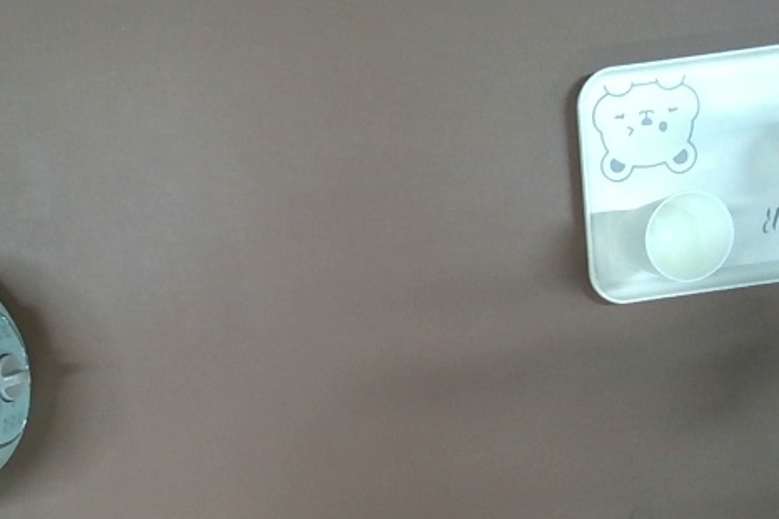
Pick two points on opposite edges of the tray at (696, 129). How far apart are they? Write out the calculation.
Physical span ≈ 22.4 cm
Edges: (702, 55), (733, 288)
Apparent span = sqrt((733 - 702)^2 + (288 - 55)^2) = 235 px
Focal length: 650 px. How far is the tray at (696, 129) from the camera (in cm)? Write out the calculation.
Distance from the camera = focal length * physical span / apparent span = 650 * 22.4 / 235 = 62.0 cm
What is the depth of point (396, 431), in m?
0.650
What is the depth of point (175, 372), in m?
0.636
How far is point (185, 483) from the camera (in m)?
0.652
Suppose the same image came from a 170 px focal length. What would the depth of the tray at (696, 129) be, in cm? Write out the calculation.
Distance from the camera = focal length * physical span / apparent span = 170 * 22.4 / 235 = 16.2 cm
